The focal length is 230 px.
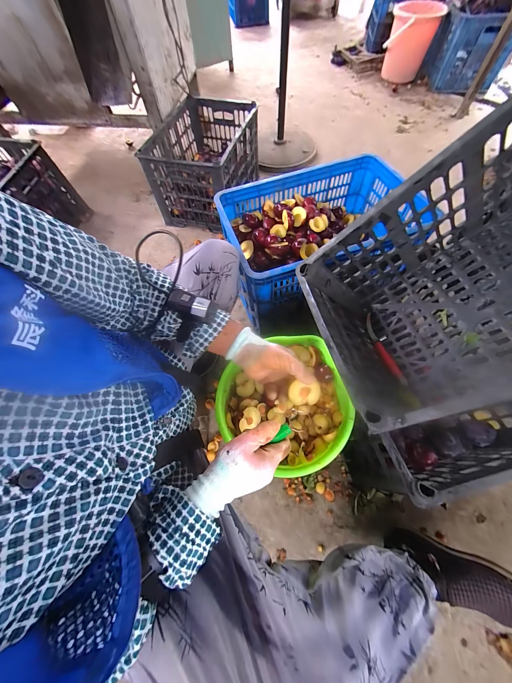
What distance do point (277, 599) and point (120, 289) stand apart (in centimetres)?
42.8

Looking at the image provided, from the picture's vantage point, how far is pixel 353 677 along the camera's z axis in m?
0.245

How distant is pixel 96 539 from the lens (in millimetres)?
232

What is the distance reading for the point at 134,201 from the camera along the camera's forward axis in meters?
1.187

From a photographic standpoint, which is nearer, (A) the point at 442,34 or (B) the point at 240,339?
(B) the point at 240,339

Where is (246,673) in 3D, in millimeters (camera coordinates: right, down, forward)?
(-9, 315, 220)

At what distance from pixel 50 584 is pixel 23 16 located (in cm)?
136.8

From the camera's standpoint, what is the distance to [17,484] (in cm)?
16.7

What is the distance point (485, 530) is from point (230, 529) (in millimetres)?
654

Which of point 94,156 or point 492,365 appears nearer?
point 492,365

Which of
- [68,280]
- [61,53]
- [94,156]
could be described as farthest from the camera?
[94,156]

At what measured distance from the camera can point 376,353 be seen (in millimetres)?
584

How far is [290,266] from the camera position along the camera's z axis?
535 mm

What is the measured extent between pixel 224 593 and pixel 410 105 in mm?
2365

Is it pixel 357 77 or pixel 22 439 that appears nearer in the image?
pixel 22 439

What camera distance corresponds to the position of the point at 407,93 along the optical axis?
5.061 ft

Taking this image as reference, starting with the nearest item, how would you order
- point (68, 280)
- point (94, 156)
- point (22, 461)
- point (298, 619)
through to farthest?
point (22, 461) < point (68, 280) < point (298, 619) < point (94, 156)

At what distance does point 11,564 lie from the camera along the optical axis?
15.9 centimetres

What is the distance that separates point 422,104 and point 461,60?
258 millimetres

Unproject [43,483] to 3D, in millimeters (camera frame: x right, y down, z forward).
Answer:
(-165, 110, 179)

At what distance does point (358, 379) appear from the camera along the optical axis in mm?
396

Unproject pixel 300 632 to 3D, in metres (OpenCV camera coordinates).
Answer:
(0.049, 0.319, 0.254)
